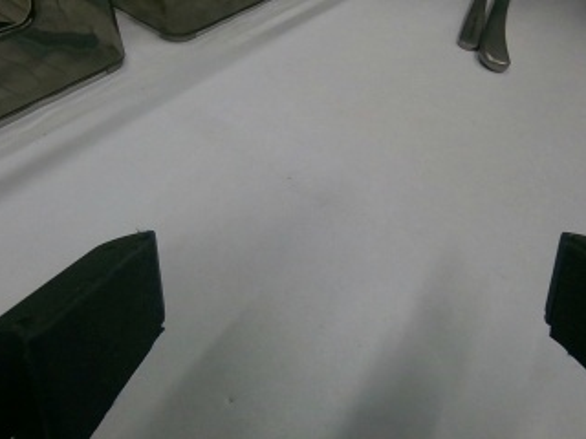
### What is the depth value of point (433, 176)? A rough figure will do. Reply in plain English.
Estimated at 7 inches.

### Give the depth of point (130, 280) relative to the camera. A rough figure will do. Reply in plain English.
It's roughly 3 inches from the lens.

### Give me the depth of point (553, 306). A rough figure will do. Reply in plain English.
Depth: 3 inches.

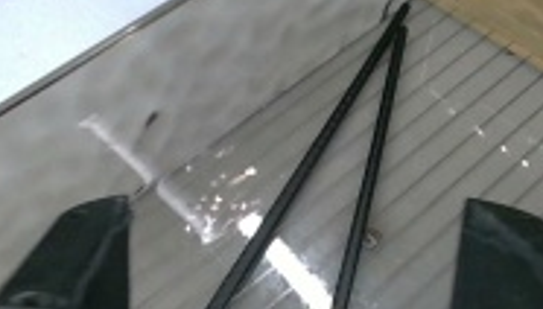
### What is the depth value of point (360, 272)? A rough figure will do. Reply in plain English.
Estimated at 9 inches.

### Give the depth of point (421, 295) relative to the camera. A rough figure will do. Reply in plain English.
It's roughly 8 inches from the lens.

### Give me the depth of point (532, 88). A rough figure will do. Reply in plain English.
Depth: 11 inches.

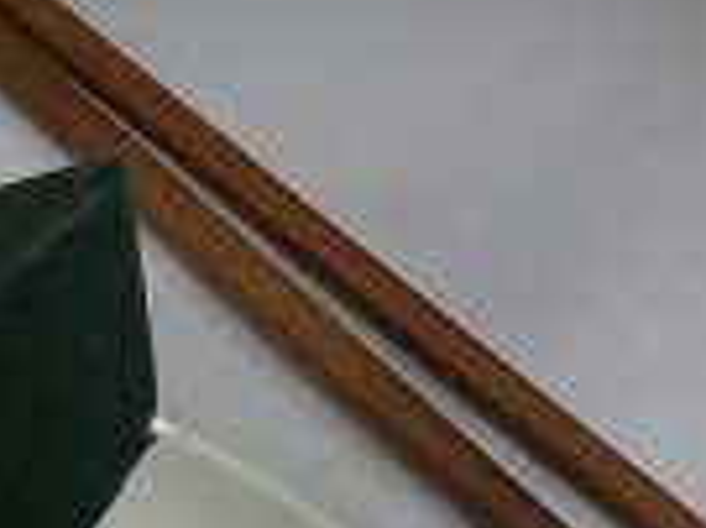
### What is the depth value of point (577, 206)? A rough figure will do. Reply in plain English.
Estimated at 7 inches.

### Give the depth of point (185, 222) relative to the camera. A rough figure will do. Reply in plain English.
It's roughly 7 inches from the lens.

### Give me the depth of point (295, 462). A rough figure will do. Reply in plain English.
Depth: 6 inches.

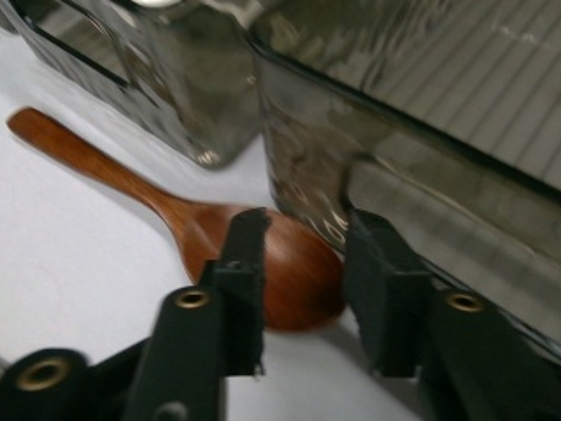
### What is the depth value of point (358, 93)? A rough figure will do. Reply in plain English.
Estimated at 3 inches.

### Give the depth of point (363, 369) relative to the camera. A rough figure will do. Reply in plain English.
It's roughly 5 inches from the lens.

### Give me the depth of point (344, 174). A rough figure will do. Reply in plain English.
Depth: 4 inches.

